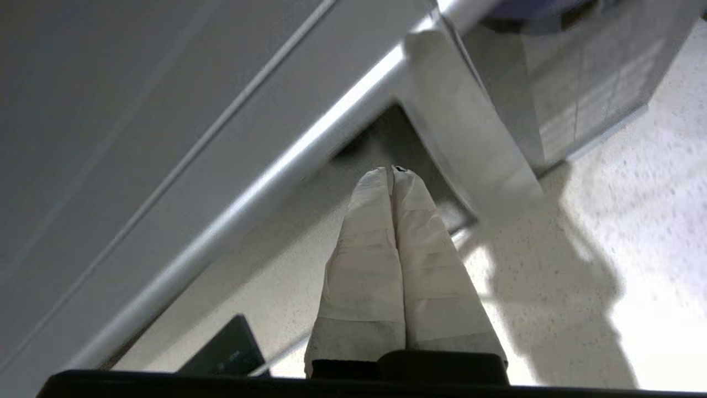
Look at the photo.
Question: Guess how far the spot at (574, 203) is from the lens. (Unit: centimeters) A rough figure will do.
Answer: 29 centimetres

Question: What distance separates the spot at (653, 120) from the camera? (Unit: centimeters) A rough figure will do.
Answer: 27 centimetres

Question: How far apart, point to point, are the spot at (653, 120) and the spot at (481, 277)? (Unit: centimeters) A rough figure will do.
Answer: 18 centimetres

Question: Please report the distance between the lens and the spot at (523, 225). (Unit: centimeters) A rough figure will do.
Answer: 31 centimetres

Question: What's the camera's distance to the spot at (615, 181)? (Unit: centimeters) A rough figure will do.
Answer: 28 centimetres

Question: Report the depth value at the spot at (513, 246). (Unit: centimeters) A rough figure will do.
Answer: 32 centimetres

